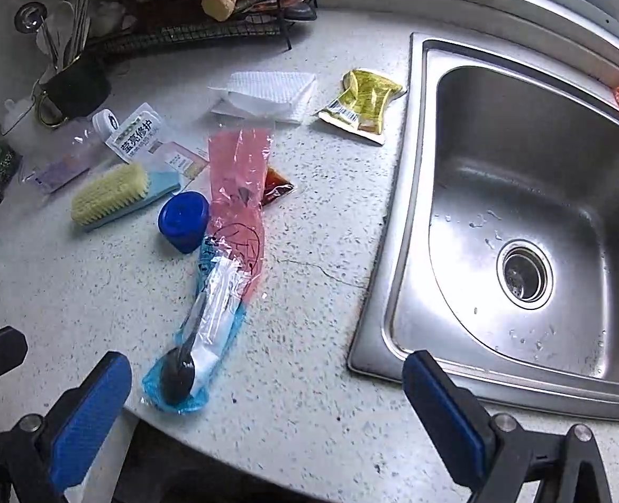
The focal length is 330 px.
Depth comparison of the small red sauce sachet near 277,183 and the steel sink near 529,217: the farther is the steel sink.
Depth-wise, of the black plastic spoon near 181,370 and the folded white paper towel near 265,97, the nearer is the black plastic spoon.
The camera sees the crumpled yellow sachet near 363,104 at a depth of 0.282m.
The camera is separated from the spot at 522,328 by 0.372m.
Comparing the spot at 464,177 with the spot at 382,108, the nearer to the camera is the spot at 382,108.
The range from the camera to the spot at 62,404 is 0.062m.
